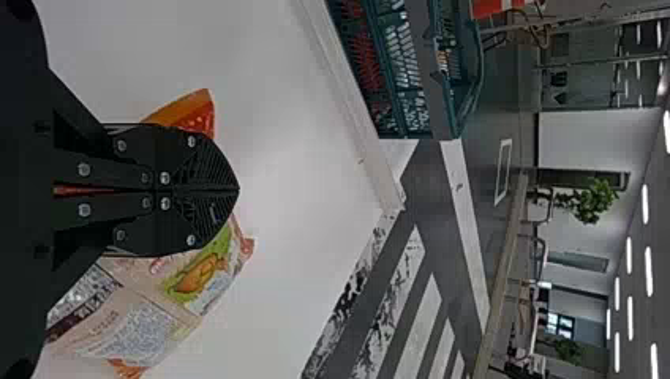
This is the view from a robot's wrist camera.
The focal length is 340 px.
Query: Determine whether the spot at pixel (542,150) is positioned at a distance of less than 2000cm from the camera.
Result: yes
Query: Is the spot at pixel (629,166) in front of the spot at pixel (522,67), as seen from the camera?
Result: no
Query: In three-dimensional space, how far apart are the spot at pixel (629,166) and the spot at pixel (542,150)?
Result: 191cm
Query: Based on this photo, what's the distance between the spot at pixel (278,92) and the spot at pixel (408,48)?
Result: 20cm
